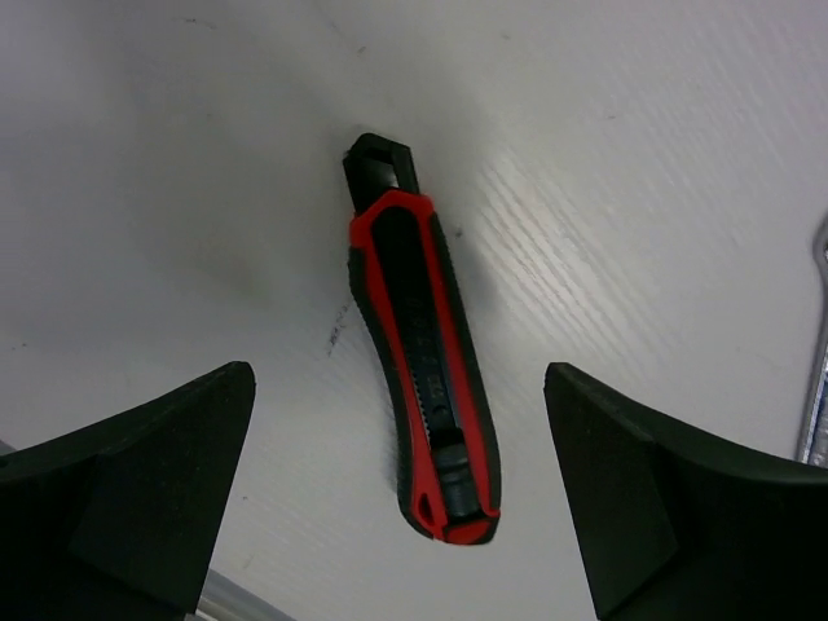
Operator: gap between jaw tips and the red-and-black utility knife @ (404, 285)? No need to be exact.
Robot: My estimate: 3 cm.
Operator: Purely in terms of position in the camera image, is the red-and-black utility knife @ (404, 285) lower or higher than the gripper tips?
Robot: In the camera image, the red-and-black utility knife @ (404, 285) appears higher than the gripper tips.
